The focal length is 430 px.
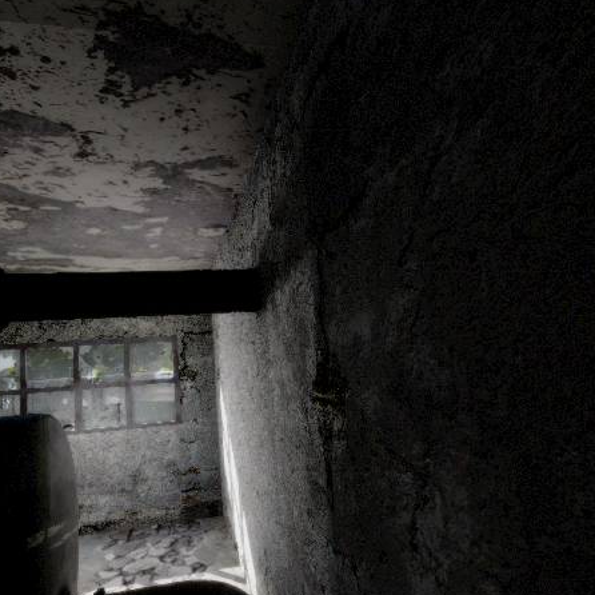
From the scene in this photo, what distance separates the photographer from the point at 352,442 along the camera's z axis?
2.93 m

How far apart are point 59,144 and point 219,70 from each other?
230 centimetres

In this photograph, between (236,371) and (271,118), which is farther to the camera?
(236,371)

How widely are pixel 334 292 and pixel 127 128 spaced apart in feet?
10.9

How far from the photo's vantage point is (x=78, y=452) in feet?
34.9

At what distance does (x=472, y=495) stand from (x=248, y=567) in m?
7.16

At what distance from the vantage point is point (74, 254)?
30.9 ft

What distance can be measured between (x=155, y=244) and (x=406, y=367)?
8079 mm

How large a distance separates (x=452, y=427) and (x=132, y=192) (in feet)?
19.8

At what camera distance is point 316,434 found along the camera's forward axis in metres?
3.64

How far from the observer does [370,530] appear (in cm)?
270

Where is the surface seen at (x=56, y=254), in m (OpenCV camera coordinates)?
(-5.42, -0.97, 9.28)

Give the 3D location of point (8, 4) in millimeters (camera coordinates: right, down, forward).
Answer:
(-2120, -2139, 3112)

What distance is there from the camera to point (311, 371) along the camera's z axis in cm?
373

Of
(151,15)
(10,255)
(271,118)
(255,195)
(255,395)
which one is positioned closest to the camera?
(151,15)

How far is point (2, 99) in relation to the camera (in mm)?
4091

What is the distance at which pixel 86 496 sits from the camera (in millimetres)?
10510

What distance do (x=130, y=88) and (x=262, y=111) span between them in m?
1.39

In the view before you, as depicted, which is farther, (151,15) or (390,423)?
(151,15)

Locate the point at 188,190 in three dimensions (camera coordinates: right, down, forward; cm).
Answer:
(-170, -165, 663)

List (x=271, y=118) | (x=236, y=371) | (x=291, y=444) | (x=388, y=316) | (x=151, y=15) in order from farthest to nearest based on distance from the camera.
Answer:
(x=236, y=371)
(x=271, y=118)
(x=291, y=444)
(x=151, y=15)
(x=388, y=316)

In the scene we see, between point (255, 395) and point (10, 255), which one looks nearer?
point (255, 395)

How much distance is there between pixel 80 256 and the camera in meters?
9.66
